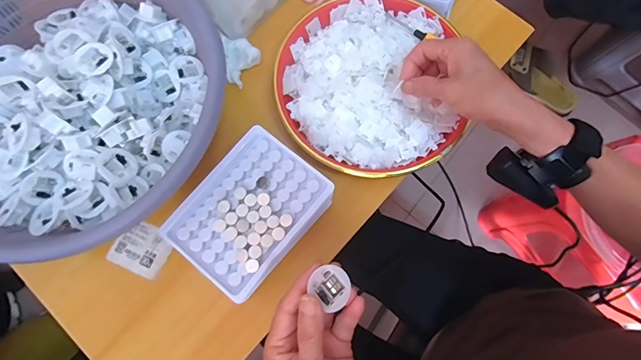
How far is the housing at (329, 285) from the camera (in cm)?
29.5
